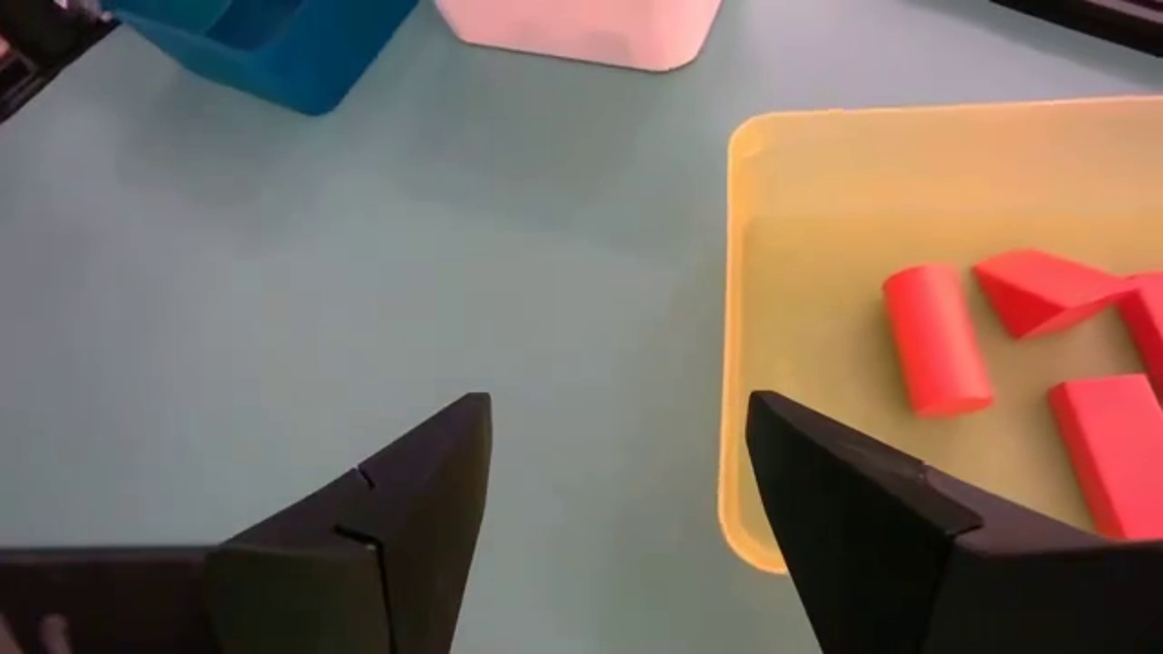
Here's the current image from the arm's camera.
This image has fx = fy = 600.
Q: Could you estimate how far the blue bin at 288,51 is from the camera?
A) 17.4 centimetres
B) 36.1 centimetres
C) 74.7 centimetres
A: B
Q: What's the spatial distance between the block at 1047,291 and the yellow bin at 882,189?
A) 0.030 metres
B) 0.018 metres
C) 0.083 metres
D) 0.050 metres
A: C
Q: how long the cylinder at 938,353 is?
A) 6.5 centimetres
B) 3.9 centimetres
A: A
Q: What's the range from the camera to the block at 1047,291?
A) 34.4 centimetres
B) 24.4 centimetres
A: B
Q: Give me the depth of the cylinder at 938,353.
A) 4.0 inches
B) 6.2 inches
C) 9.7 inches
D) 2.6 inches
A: C
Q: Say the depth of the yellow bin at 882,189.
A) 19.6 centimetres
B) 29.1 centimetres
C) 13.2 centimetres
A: B
